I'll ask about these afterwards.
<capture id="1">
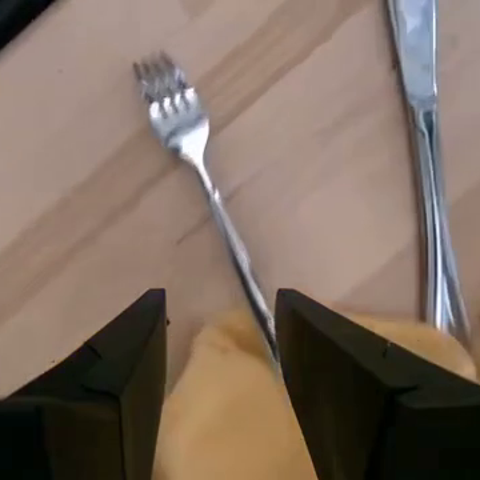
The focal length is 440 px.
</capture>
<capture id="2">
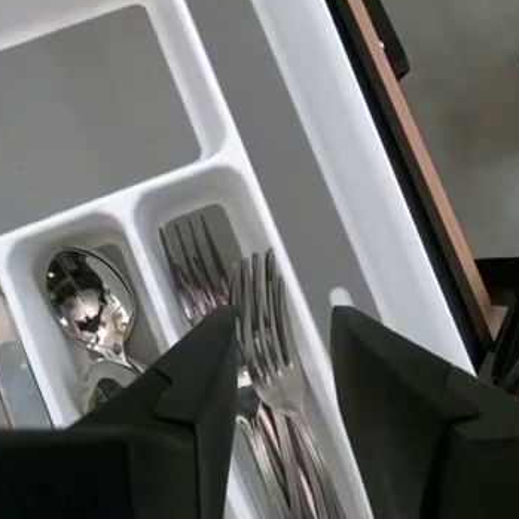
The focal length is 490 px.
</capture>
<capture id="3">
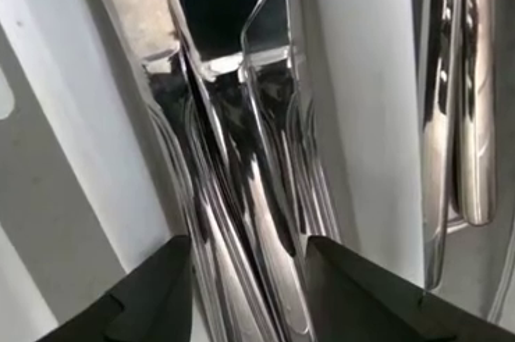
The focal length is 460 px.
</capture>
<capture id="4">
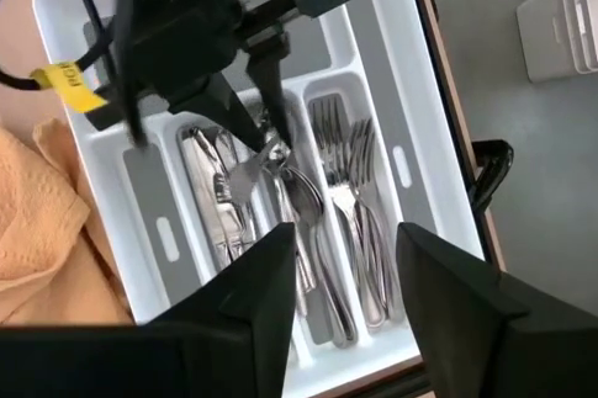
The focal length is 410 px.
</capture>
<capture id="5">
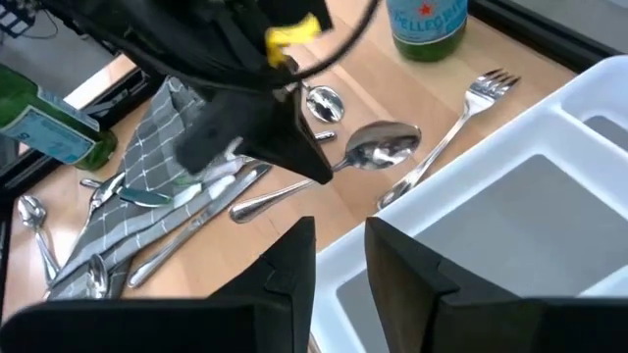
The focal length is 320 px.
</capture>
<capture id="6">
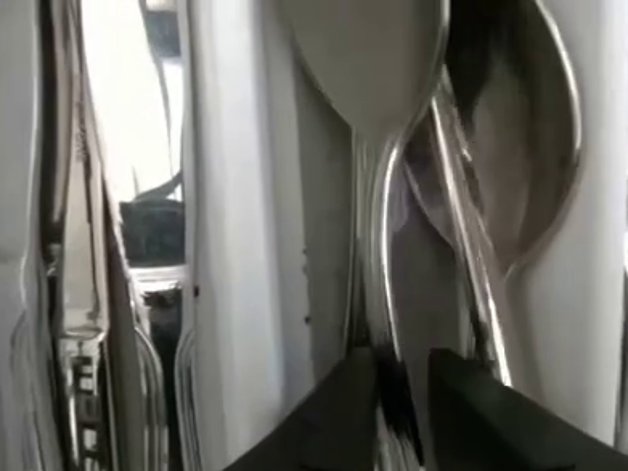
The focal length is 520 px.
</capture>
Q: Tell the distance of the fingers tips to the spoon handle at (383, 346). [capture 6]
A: 0.6 inches
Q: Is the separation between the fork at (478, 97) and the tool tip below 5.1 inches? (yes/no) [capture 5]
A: No
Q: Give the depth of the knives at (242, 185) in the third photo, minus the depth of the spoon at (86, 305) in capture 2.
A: -4.7 inches
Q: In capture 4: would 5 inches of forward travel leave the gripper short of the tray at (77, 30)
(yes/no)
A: Yes
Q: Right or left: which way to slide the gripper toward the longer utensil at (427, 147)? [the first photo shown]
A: Right
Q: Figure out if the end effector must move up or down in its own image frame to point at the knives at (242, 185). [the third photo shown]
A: Up
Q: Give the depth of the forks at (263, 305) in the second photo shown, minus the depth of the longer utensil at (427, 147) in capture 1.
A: 1.5 inches
